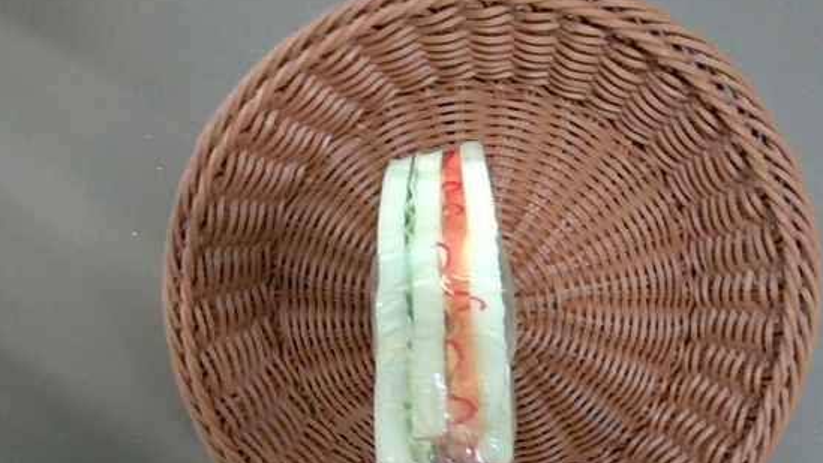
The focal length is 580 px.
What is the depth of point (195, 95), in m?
0.300
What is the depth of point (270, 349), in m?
0.313
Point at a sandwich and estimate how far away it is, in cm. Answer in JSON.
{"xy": [444, 331], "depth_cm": 21.8}
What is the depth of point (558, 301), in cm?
29.7
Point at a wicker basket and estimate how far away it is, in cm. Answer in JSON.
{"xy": [670, 167], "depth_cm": 28.0}
